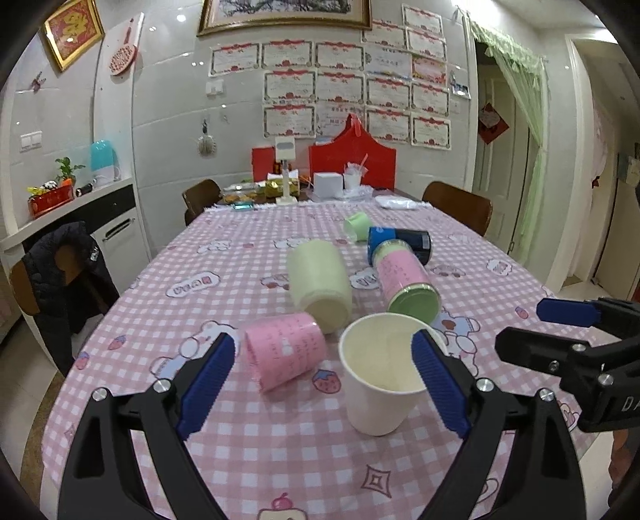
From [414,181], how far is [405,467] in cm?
146.4

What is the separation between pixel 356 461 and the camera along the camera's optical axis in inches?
5.86

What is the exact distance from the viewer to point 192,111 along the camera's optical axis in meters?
1.003

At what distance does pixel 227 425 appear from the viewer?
0.564ft

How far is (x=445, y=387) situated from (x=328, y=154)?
44.39 inches

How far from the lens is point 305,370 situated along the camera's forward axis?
214 millimetres

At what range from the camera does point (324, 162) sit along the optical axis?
1.067 m

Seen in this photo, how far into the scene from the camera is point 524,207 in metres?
1.604

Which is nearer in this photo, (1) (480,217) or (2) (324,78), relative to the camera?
(1) (480,217)

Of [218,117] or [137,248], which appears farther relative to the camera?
[137,248]

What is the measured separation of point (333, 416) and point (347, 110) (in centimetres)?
134.8

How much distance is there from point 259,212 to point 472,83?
1.599 m

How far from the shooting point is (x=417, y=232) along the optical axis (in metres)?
0.408

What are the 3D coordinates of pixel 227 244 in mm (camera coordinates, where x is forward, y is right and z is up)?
(513, -210, 52)

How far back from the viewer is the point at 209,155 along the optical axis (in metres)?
1.142

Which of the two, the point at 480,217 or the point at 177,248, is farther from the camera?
the point at 480,217

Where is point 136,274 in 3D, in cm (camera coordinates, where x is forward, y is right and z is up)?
(118.7, -113.4, -3.9)

